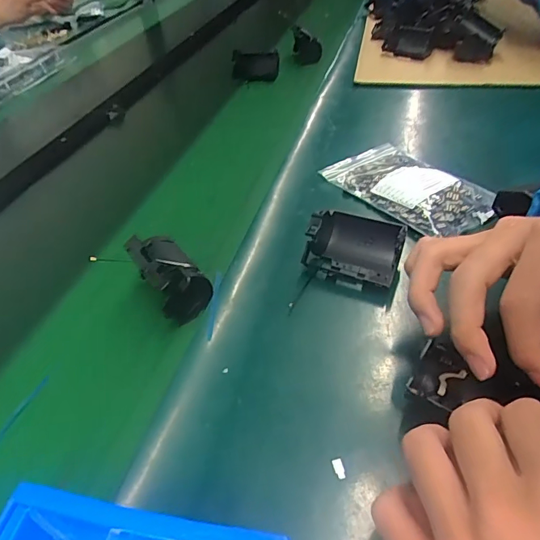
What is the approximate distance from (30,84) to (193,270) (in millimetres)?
668

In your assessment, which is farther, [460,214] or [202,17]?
[202,17]

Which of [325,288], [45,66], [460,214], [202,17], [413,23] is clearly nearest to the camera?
[325,288]

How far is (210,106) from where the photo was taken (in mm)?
797

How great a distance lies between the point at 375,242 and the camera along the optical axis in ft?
1.207

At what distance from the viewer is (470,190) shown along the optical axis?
1.356ft

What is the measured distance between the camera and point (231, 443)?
26.0 cm

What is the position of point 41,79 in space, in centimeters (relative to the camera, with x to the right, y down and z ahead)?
(-40.9, -34.0, 79.8)

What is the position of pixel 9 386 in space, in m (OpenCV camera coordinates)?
(-0.187, 0.084, 0.321)

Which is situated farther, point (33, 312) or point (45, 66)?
point (45, 66)

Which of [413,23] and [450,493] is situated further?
[413,23]

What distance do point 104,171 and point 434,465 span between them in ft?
1.932

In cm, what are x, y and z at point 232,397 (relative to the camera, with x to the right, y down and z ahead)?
(-2.4, 8.1, 28.3)

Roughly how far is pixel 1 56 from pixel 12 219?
0.568 m

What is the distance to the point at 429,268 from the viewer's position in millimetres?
256

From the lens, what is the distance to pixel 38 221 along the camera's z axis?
539mm

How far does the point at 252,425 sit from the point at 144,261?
0.467 feet

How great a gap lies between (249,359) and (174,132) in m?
0.557

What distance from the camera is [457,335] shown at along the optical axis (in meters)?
0.230

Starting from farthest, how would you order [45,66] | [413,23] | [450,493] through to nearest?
[45,66] > [413,23] > [450,493]

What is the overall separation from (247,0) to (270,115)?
0.735 meters

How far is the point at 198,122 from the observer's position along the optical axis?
78.8 centimetres

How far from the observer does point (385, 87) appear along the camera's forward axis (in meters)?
0.636
